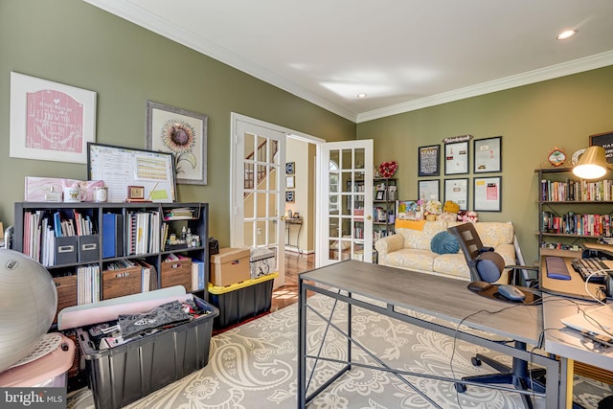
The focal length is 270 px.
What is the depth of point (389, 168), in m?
4.633
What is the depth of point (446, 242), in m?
3.494
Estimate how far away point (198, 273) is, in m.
2.379
